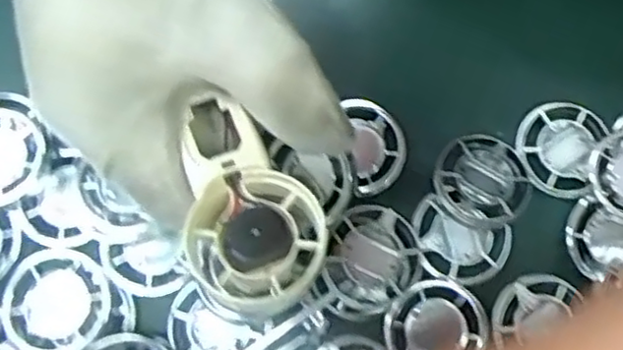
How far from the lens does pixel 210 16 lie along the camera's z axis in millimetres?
186

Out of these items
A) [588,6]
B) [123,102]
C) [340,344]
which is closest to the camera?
[123,102]

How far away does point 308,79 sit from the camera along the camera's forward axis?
19.8cm

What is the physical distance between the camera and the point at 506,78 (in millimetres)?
333

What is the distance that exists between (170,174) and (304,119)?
0.042m

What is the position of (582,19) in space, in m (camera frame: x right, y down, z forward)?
(0.135, -0.077, 0.319)

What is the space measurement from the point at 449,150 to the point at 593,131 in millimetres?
62

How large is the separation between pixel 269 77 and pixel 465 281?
0.124 meters

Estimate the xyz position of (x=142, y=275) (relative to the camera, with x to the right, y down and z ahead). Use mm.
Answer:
(-63, 38, 271)

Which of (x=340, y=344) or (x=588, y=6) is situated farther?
(x=588, y=6)

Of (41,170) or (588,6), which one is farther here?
(588,6)

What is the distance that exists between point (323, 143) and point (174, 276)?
101mm

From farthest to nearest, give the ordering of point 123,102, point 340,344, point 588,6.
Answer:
point 588,6 > point 340,344 > point 123,102

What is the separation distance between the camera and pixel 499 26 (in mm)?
331

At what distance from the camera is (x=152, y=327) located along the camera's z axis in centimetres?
27.8

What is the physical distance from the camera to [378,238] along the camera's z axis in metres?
0.263

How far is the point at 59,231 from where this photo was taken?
27.5 cm

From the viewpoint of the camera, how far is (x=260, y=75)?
0.192m

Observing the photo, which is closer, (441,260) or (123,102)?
(123,102)

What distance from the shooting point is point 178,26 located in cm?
18.5

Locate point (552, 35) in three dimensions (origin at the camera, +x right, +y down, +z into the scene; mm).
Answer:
(121, -70, 324)
